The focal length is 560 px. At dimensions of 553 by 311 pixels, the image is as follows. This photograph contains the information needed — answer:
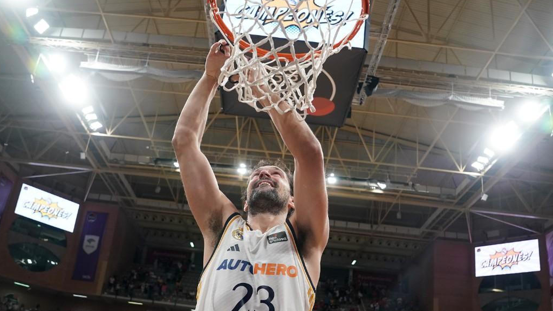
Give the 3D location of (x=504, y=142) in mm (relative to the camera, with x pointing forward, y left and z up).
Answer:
(15138, -6166, 356)

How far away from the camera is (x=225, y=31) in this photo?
3545 millimetres

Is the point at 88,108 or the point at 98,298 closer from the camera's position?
the point at 88,108

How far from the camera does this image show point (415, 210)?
27314mm

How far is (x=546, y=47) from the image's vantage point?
14519 mm

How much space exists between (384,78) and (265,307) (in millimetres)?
12520

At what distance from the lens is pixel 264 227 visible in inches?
93.9

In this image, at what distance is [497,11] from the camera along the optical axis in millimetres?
13595

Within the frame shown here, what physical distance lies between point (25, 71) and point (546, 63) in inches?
603

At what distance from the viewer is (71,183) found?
2580 centimetres

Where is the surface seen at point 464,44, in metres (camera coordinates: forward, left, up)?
(15.05, -5.04, 2.99)

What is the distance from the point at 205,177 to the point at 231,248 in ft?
1.24

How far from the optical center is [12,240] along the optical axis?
2279cm

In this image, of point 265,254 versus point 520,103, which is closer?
point 265,254

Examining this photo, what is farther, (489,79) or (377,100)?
(377,100)

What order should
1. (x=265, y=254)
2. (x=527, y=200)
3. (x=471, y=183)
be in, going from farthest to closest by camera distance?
(x=527, y=200) > (x=471, y=183) > (x=265, y=254)

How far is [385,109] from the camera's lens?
18.8m

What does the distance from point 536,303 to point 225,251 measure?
23322 millimetres

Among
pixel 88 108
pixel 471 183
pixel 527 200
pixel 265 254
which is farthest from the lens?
pixel 527 200

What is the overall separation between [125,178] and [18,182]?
4399mm

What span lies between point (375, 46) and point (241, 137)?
33.9 ft

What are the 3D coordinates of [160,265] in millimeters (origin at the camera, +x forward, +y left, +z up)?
(30541, 6391, -6049)

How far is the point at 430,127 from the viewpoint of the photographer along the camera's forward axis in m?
19.4
